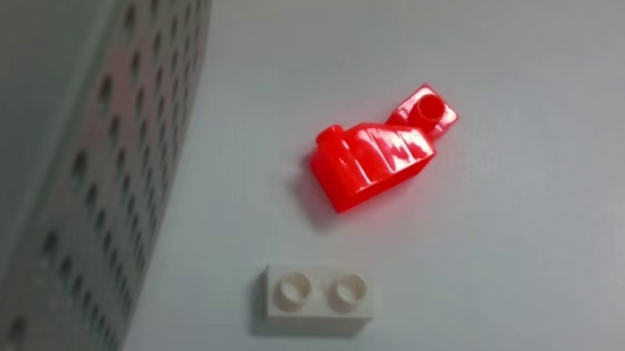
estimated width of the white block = 1.8 cm
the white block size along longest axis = 3.1 cm
